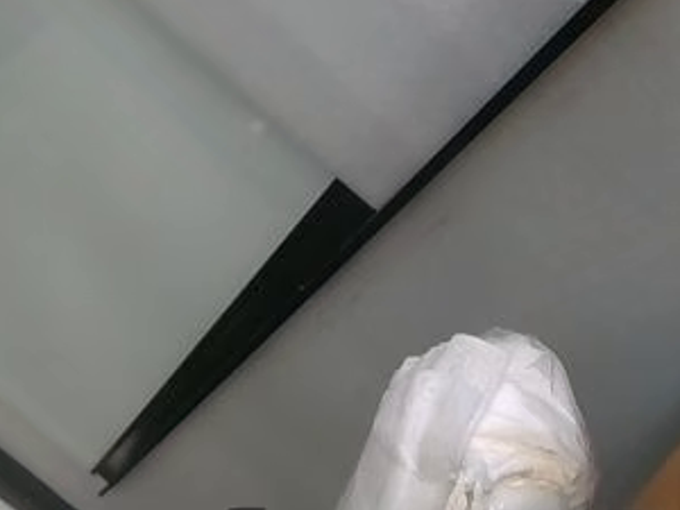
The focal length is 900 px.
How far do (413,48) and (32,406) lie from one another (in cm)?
140.6

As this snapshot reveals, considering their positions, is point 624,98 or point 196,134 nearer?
point 624,98

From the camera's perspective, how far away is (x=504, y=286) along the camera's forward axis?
760mm

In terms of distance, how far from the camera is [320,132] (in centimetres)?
71.3

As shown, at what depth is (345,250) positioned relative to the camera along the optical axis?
81.6 cm

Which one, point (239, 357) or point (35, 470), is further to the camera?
point (35, 470)

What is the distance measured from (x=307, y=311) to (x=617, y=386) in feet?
1.117

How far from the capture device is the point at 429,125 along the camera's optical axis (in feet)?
2.116

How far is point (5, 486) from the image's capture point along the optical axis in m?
2.135

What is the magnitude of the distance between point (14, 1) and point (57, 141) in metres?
0.180

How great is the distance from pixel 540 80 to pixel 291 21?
0.598ft

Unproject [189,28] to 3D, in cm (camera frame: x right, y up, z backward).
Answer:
(-11.6, 17.5, -70.8)

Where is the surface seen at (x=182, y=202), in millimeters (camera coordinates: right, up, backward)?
(-164, 54, -945)

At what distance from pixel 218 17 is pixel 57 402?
1.157 metres

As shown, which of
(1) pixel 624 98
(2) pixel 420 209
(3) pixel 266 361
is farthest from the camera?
(3) pixel 266 361

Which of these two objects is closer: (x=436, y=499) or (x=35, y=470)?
(x=436, y=499)

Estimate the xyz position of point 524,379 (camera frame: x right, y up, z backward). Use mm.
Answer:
(30, -20, -143)

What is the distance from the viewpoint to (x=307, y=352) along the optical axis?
1021 mm

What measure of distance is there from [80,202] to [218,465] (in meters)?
0.561

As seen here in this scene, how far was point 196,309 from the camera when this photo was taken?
109.6cm

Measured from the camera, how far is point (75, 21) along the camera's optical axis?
2.721 feet

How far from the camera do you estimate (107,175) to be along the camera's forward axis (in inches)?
38.96

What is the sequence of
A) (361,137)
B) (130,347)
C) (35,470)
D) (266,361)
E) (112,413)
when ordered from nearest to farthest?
(361,137) → (266,361) → (130,347) → (112,413) → (35,470)
